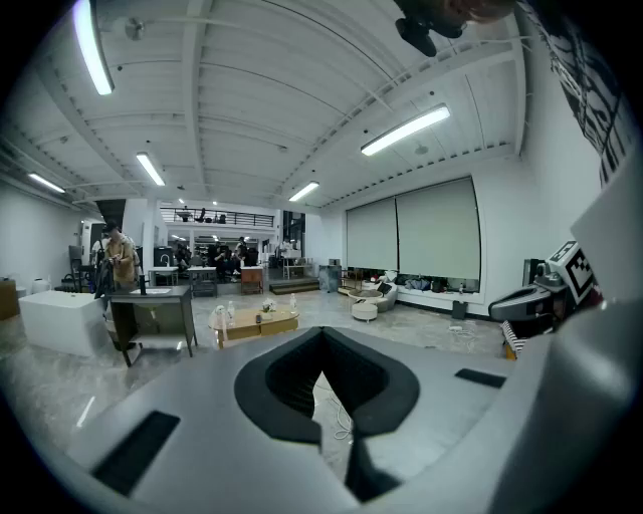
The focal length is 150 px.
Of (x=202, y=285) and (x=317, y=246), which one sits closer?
(x=202, y=285)

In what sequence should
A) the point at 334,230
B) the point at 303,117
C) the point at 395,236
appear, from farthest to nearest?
1. the point at 334,230
2. the point at 395,236
3. the point at 303,117

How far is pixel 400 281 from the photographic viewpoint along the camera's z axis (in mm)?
3357

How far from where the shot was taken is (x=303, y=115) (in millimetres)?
1526

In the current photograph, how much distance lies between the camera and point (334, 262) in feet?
16.46

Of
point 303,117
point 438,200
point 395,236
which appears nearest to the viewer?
point 303,117

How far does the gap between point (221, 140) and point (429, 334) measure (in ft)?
13.81

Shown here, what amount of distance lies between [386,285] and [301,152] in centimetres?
315.7

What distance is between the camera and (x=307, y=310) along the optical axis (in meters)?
2.96

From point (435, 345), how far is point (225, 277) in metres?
5.27

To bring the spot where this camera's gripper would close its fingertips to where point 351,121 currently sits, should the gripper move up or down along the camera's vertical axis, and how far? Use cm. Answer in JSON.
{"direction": "up", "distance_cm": 182.3}

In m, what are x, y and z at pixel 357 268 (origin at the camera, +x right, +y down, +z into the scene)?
(1.153, 0.409, 4.531)

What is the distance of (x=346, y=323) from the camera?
233.0 cm

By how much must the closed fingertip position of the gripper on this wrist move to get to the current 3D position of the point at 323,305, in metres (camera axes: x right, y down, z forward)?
(0.072, 1.066, 3.135)

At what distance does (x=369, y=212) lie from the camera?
4.11m

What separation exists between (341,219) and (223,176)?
11.407 feet

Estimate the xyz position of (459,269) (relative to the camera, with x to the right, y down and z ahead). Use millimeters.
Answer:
(2780, 286, 2364)

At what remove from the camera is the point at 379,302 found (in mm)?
2668

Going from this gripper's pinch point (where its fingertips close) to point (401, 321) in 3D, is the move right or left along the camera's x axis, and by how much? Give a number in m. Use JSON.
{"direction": "right", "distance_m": 1.371}

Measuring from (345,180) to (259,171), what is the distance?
194.5 centimetres

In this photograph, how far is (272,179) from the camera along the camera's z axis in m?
3.24

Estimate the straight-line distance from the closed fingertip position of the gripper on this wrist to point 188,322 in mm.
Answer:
1853

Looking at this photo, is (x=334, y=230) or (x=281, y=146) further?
(x=334, y=230)

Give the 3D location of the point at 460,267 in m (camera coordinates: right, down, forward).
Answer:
(2.789, 0.245, 2.348)

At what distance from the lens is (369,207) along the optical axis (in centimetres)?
411.0

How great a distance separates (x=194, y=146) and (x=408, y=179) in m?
3.96
